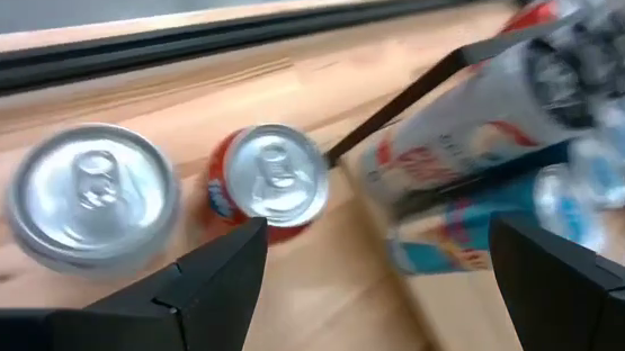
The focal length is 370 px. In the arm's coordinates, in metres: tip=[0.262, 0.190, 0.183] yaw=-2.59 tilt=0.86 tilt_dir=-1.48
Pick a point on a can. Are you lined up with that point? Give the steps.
Can: pixel (92, 194)
Where the gripper would land if lowered vertically: (231, 286)
Gap right in the image ≈ -0.083 m
Gap up in the image ≈ 0.022 m
Image right, in the arm's axes = (cos(yaw), sin(yaw)) = (cos(-2.59), sin(-2.59)) = (-0.852, -0.524)
Image up, in the arm's axes = (-sin(yaw), cos(yaw)) = (0.524, -0.852)
Move = gap right × image right + gap up × image up = -0.083 × (-0.852, -0.524) + 0.022 × (0.524, -0.852) = (0.082, 0.025) m
Target = tip + move = (0.262, 0.190) + (0.082, 0.025) = (0.344, 0.215) m
Length of the move = √(0.082² + 0.025²) = 0.086 m
Lined up (within 0.02 m)? 0.086 ≥ 0.02, so no
